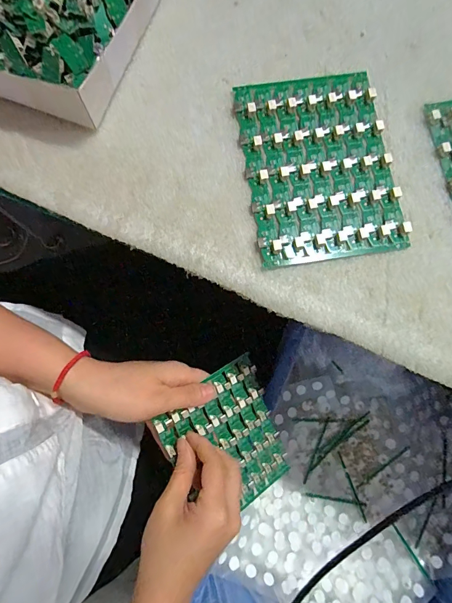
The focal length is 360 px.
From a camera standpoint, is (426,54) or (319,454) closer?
(426,54)

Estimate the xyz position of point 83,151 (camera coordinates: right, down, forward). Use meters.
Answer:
(-0.117, -0.122, 0.297)

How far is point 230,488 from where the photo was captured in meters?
0.305

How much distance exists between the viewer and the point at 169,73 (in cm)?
31.3

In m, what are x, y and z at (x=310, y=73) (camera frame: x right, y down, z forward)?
(0.073, -0.197, 0.313)

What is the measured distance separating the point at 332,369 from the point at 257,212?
390mm

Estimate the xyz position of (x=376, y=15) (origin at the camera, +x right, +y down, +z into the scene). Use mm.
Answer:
(135, -257, 326)

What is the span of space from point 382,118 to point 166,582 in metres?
0.405

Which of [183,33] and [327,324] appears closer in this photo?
[327,324]

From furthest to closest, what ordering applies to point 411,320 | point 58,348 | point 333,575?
point 333,575 → point 58,348 → point 411,320

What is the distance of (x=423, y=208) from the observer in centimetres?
29.2

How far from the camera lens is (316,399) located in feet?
2.042

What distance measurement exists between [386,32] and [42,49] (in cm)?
29.4

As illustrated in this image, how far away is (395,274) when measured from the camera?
0.281 meters

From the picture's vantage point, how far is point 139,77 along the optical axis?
31.3 cm

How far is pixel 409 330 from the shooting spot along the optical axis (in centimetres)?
27.4

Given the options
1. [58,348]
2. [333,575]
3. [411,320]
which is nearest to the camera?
[411,320]

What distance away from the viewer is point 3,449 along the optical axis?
233mm

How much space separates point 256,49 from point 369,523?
0.669 metres

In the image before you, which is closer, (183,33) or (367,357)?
(183,33)

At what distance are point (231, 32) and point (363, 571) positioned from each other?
73.3cm

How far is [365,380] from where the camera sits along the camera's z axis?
0.594 meters

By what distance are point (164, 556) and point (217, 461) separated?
8.0 cm
